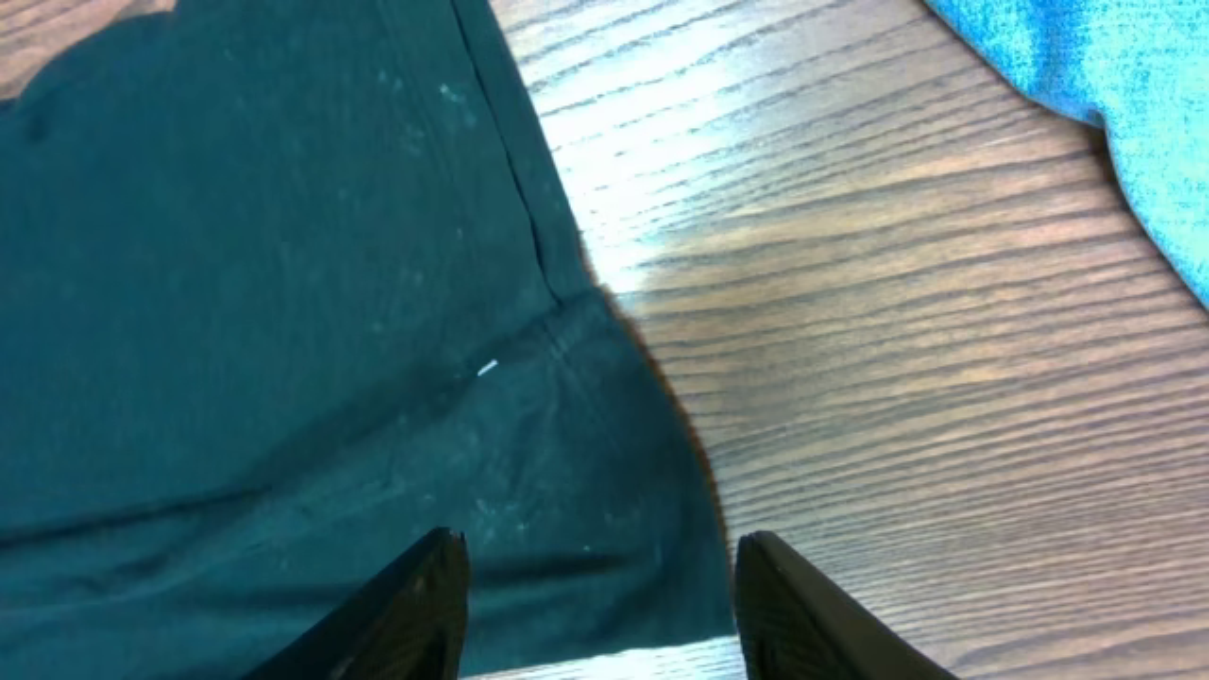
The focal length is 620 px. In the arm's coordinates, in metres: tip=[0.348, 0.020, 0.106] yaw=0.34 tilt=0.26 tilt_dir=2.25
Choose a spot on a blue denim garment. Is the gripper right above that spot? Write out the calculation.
Blue denim garment: at (1106, 57)
Going straight down, the gripper lands at: (630, 377)
Offset right in the picture: about 0.123 m
Offset up in the picture: about 0.093 m
Picture right, in the arm's axes = (cos(yaw), sin(yaw)) = (cos(0.34), sin(0.34)) = (0.943, 0.333)
Picture up, in the arm's axes = (-sin(yaw), cos(yaw)) = (-0.333, 0.943)
Move = offset right * picture right + offset up * picture up = 0.123 * (0.943, 0.333) + 0.093 * (-0.333, 0.943) = (0.085, 0.129) m
Goal = tip + move = (0.348, 0.020) + (0.085, 0.129) = (0.433, 0.149) m
Length of the move = sqrt(0.085^2 + 0.129^2) = 0.154 m
Lined up (within 0.02 m)? 0.154 >= 0.02, so no
